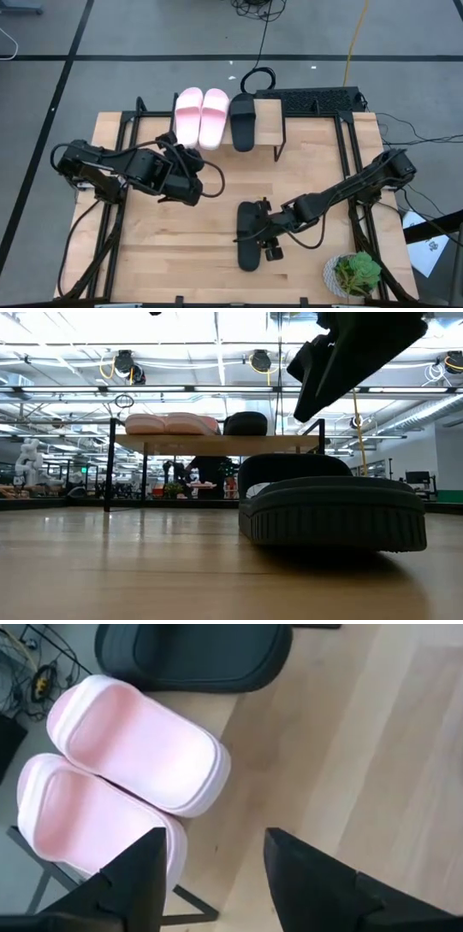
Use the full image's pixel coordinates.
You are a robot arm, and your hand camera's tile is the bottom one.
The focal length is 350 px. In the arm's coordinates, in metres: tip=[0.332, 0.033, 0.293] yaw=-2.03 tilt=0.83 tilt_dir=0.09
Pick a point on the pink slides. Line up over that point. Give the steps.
Pink slides: at (131, 777)
Spot straight below the gripper: (344, 887)
Gap right in the image: about -0.151 m
Gap up in the image: about 0.096 m
Image right, in the arm's axes = (cos(yaw), sin(yaw)) = (cos(-2.03), sin(-2.03)) = (-0.443, -0.896)
Image up, in the arm's axes = (-sin(yaw), cos(yaw)) = (0.896, -0.443)
Move = gap right * image right + gap up * image up = -0.151 * (-0.443, -0.896) + 0.096 * (0.896, -0.443) = (0.153, 0.093) m
Target = tip + move = (0.332, 0.033) + (0.153, 0.093) = (0.485, 0.126) m
Length of the move = sqrt(0.153^2 + 0.093^2) = 0.179 m
Lined up before the move (within 0.02 m)? 0.179 >= 0.02, so no
